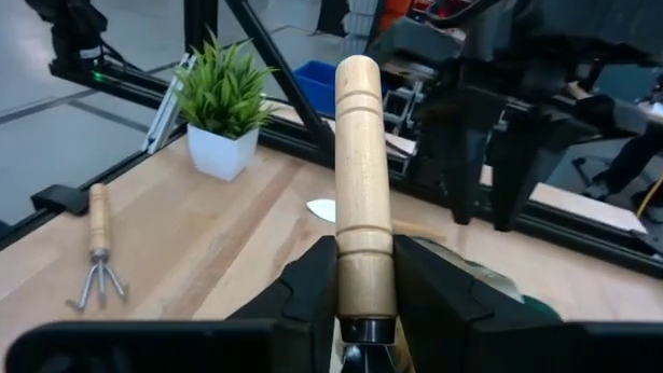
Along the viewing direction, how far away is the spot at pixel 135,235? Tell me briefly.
Around 35.0 centimeters.
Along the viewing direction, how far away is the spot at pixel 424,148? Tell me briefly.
Around 48.7 centimeters.
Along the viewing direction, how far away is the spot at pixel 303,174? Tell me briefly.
Around 50.0 centimeters.
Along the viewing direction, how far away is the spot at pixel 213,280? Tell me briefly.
Around 32.6 centimeters.
